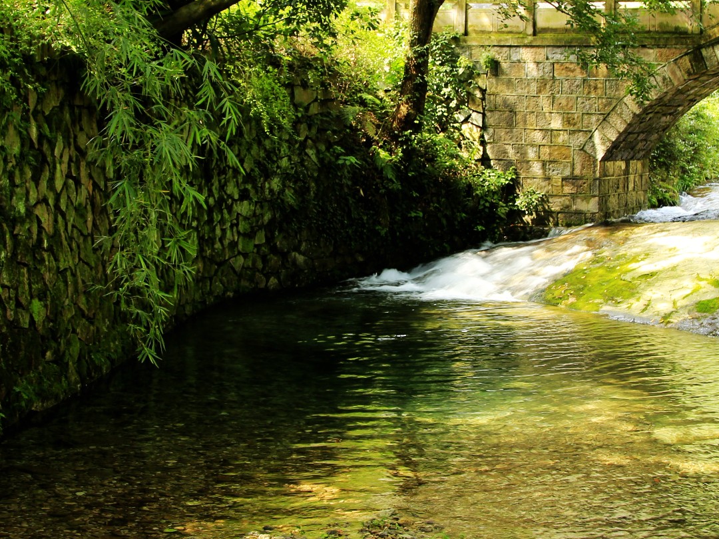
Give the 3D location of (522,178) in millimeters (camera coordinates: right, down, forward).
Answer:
(3227, -1803, 19829)

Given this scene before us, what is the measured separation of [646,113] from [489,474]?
566 inches

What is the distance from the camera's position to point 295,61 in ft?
47.7

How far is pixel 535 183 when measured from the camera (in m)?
19.7

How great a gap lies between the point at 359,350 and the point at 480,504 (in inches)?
186

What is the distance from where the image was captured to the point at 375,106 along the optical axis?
1619 centimetres

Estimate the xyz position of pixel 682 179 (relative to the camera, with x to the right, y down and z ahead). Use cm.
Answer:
(782, -217, 2421)

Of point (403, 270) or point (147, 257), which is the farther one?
point (403, 270)

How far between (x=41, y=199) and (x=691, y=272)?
843 centimetres

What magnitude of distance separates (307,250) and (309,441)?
7946 millimetres

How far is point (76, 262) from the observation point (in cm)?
827

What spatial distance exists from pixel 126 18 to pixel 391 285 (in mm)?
8756

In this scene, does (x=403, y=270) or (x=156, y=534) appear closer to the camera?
(x=156, y=534)

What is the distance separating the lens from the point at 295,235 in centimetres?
1466

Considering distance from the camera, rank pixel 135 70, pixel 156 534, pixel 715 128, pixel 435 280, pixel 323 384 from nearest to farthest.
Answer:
1. pixel 156 534
2. pixel 135 70
3. pixel 323 384
4. pixel 435 280
5. pixel 715 128

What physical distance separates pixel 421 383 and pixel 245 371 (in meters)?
1.67

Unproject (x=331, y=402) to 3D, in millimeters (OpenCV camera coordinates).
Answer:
(-224, 1086, 8299)

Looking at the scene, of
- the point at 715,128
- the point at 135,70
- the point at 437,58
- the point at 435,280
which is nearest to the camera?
the point at 135,70

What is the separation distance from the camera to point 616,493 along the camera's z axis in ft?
19.7

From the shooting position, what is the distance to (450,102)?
19.2 metres

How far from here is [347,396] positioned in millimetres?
8523

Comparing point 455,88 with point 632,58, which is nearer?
point 632,58

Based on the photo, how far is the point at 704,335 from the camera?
1120 centimetres
